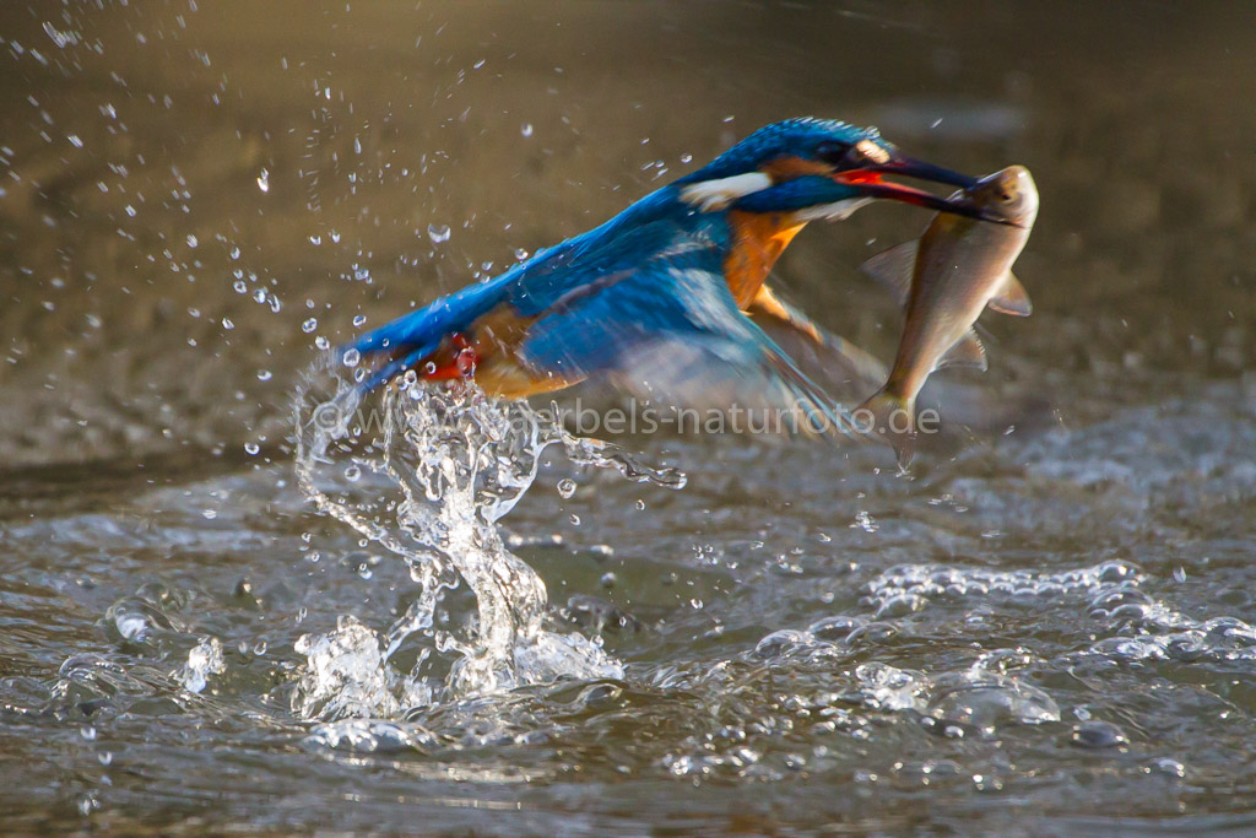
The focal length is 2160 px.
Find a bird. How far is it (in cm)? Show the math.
Location: (670, 282)
Opposite edges: (363, 388), (972, 177)
Span in pixels = sqrt((972 - 363)^2 + (388 - 177)^2) = 645 px
Real span: about 15.9 cm
Distance from the camera = focal length * real span / span in pixels = 2160 * 15.9 / 645 = 53.2 cm
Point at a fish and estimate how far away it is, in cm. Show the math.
Location: (948, 297)
Opposite edges: (876, 437), (1016, 166)
Span in pixels = sqrt((1016 - 876)^2 + (437 - 166)^2) = 305 px
Real span: about 7.6 cm
Distance from the camera = focal length * real span / span in pixels = 2160 * 7.6 / 305 = 53.8 cm
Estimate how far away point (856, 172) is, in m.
0.527
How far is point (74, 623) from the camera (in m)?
0.614
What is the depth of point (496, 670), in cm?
56.9
